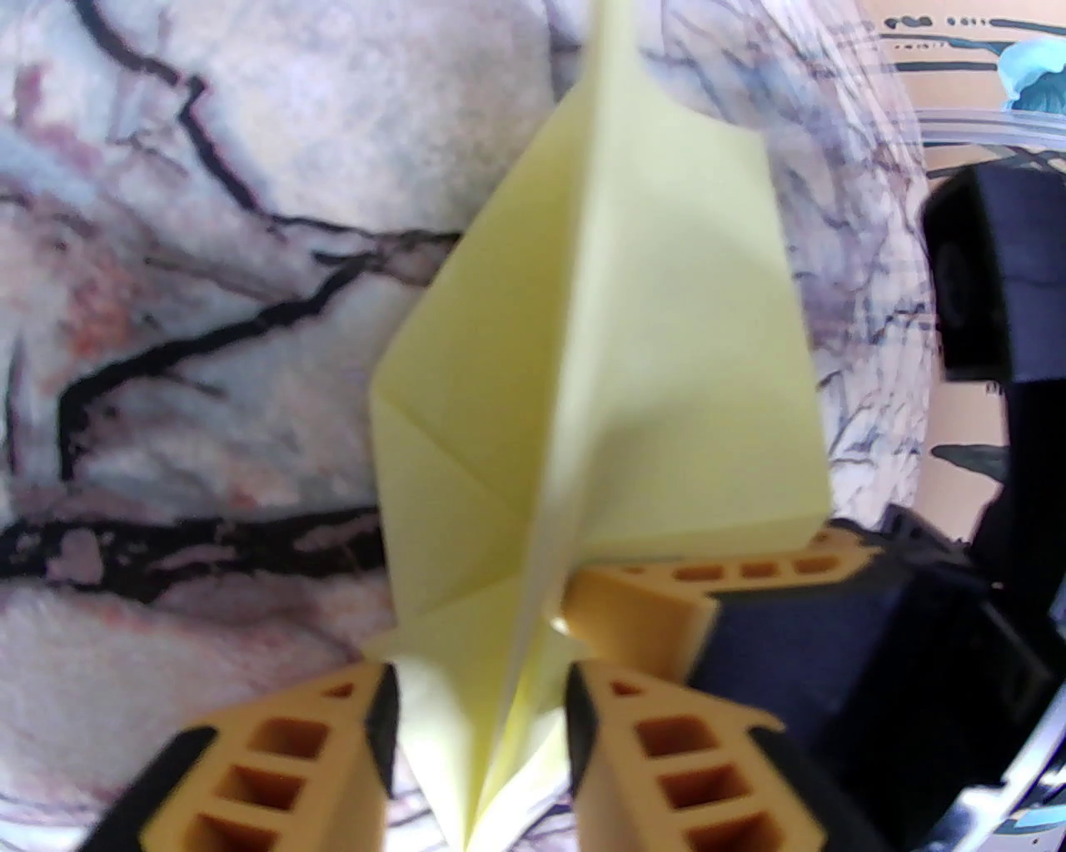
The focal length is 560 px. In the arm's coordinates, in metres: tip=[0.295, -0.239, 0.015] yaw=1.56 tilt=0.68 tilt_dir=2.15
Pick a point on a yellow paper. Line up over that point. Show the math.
Yellow paper: at (597, 383)
Where the gripper would land: (438, 654)
Offset right in the picture: about 0.032 m
Offset up in the picture: about 0.049 m
Picture right, in the arm's axes = (cos(yaw), sin(yaw)) = (cos(1.56), sin(1.56)) = (0.011, 1.000)
Picture up, in the arm's axes = (-sin(yaw), cos(yaw)) = (-1.000, 0.011)
Move = offset right * picture right + offset up * picture up = 0.032 * (0.011, 1.000) + 0.049 * (-1.000, 0.011) = (-0.049, 0.033) m
New position = tip + move = (0.295, -0.239) + (-0.049, 0.033) = (0.246, -0.206) m
Length of the move = sqrt((-0.049)^2 + 0.033^2) = 0.059 m
Lined up before the move (within 0.02 m)? 0.059 >= 0.02, so no
